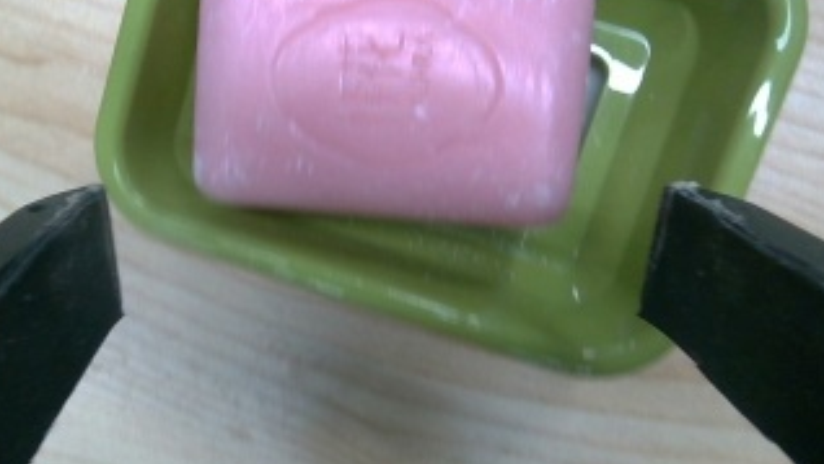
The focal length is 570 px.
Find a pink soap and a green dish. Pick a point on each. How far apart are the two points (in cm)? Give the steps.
Pink soap: at (389, 84), depth ≈ 10.0 cm
Green dish: at (768, 22), depth ≈ 9.9 cm
Difference in the image plane ≈ 6.8 cm
Depth difference = 10.0 - 9.9 = 0.1 cm
Distance = √(difference in the image plane² + depth difference²) = √(6.8² + 0.1²) = 6.8 cm
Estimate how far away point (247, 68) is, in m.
0.104
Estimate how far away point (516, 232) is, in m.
0.132
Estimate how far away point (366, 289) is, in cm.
11.3
